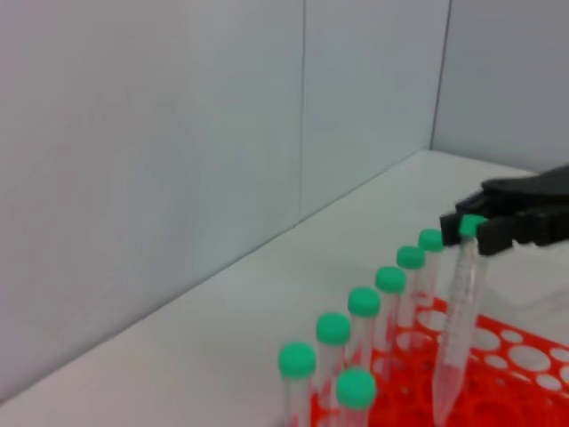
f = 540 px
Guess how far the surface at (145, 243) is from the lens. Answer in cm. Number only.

49.5

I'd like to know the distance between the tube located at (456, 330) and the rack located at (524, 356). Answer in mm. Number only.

125

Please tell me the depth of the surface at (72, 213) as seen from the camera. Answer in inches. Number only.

16.8

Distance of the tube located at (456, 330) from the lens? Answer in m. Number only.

0.350

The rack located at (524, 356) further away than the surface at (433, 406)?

yes

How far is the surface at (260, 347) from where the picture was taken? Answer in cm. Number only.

48.1

